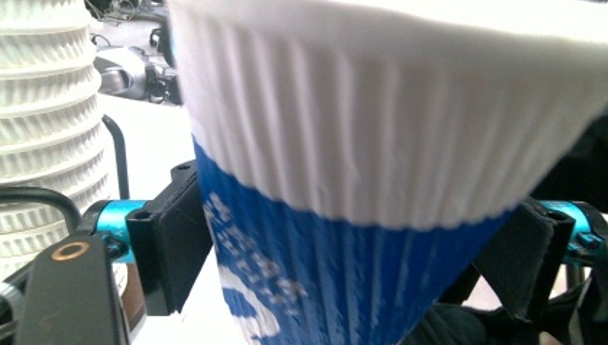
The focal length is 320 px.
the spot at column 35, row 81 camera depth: 118 mm.
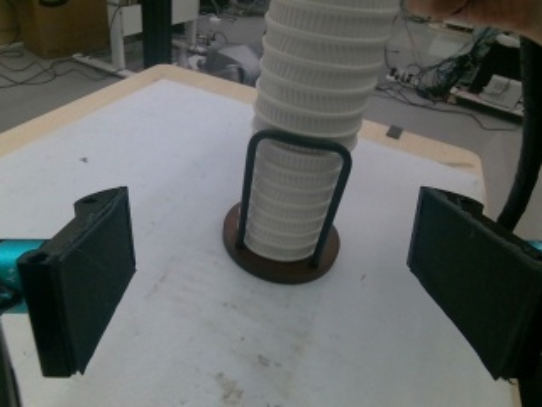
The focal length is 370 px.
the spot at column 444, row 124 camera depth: 2332 mm.
